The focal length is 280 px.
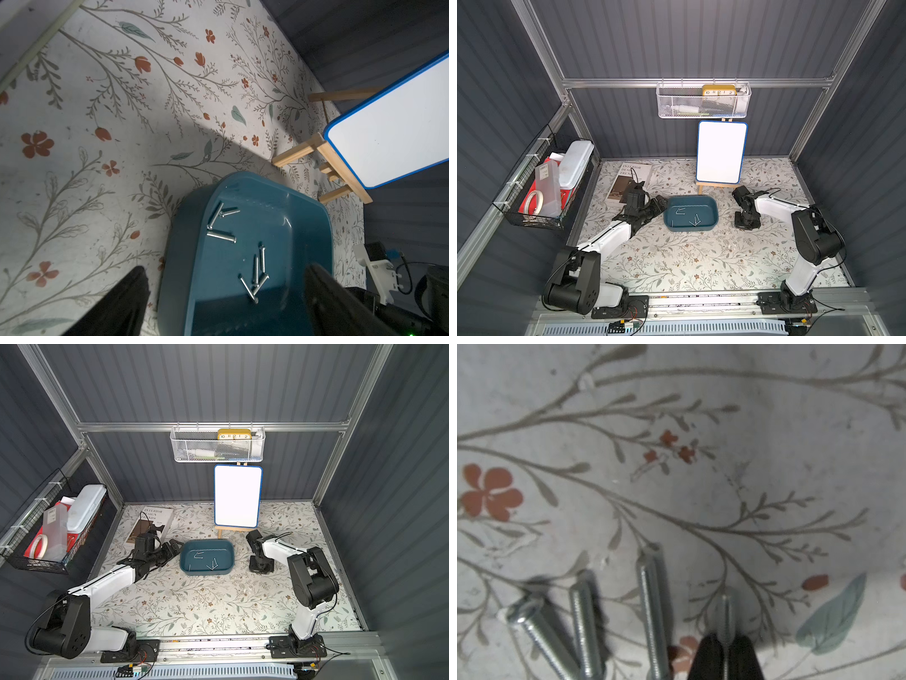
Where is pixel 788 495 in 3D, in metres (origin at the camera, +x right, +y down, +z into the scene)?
(0.030, -0.004, 0.076)

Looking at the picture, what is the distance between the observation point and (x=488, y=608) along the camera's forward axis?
101 millimetres

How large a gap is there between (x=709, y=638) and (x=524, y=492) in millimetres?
68

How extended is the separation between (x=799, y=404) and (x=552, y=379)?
60 mm

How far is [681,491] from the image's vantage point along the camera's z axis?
79 mm

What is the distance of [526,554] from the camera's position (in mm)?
92

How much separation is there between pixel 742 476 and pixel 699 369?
0.027m

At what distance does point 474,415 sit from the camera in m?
0.077

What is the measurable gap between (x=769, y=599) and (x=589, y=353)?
0.081 m

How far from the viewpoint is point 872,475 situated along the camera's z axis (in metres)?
0.070

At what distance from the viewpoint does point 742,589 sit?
0.089 meters

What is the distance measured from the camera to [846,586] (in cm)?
8.5

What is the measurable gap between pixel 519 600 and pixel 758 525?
0.076m

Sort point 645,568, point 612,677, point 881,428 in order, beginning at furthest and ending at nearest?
point 612,677 → point 645,568 → point 881,428

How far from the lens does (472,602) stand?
0.100m

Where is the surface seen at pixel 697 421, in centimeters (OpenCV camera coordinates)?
(0.4, -2.2, 7.1)

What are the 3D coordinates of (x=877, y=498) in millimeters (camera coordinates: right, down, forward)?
(56, -4, 73)

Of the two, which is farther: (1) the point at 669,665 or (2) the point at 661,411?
(1) the point at 669,665

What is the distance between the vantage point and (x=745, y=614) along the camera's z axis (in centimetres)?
9.3

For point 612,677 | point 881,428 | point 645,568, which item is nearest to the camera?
point 881,428

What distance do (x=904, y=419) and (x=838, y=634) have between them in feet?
0.227

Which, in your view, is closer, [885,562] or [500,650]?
[885,562]
